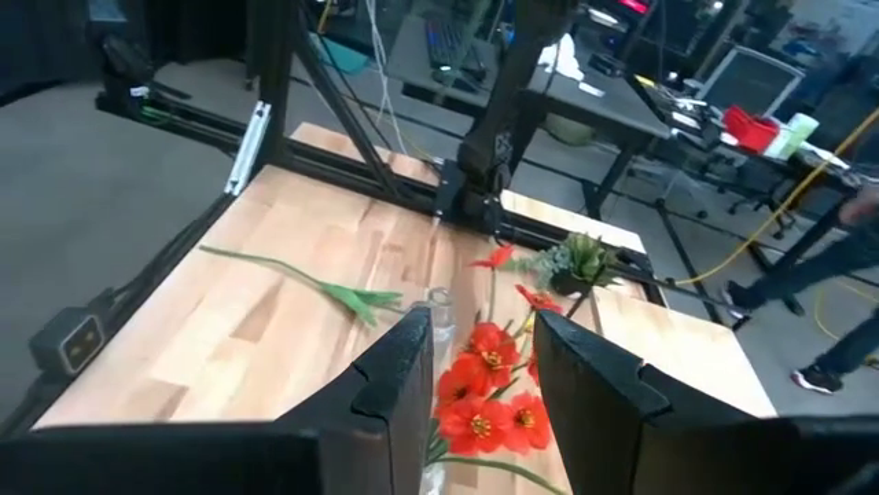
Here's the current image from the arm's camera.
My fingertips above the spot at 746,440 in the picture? yes
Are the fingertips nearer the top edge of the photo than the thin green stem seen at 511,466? yes
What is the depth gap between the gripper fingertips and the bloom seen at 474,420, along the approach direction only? about 10.1 centimeters
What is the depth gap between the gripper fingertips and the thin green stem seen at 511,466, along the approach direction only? about 27.5 centimeters
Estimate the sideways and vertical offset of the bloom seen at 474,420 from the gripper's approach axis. 0.4 centimeters to the right, 12.0 centimeters down
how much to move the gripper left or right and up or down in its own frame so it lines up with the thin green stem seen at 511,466 5.8 centimeters to the right, 34.0 centimeters down
